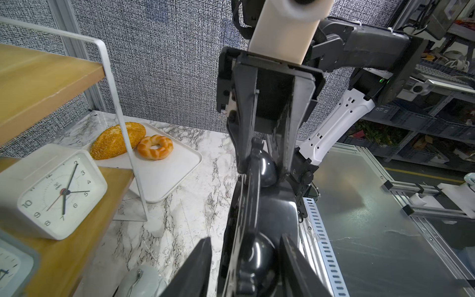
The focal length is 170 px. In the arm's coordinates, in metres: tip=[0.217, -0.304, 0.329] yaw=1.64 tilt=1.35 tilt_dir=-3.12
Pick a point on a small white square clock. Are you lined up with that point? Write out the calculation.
Small white square clock: at (53, 186)
Going straight down, the gripper lands at: (243, 245)
Gap right in the image ≈ -0.204 m
Gap up in the image ≈ 0.081 m
Image right, in the arm's axes = (cos(yaw), sin(yaw)) = (cos(1.64), sin(1.64)) = (-0.069, 0.998)
Image up, in the arm's axes = (-sin(yaw), cos(yaw)) = (-0.998, -0.069)
Move = gap right × image right + gap up × image up = -0.204 × (-0.069, 0.998) + 0.081 × (-0.998, -0.069) = (-0.067, -0.209) m
Goal = tip + move = (0.217, -0.304) + (-0.067, -0.209) = (0.150, -0.513) m
Distance to move = √((-0.067)² + (-0.209)²) = 0.219 m
Lined up (within 0.02 m)? 0.219 ≥ 0.02, so no
